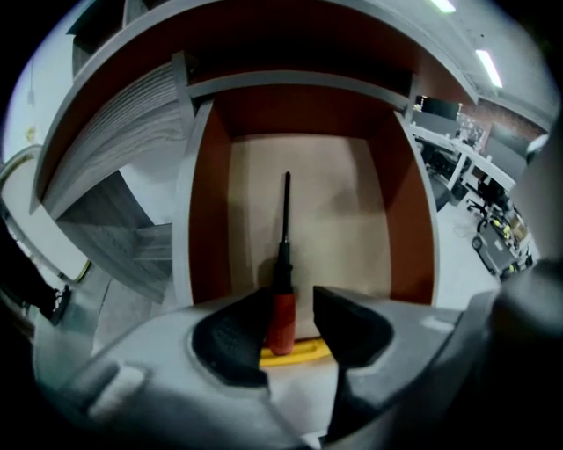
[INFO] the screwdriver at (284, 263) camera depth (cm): 11.6
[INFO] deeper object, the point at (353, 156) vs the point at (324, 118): point at (353, 156)
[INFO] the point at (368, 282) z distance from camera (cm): 12.3
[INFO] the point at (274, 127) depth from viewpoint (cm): 12.8
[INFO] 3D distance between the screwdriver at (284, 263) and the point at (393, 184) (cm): 14.5
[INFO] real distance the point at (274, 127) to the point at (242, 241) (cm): 12.7
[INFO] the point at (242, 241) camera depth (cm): 12.2
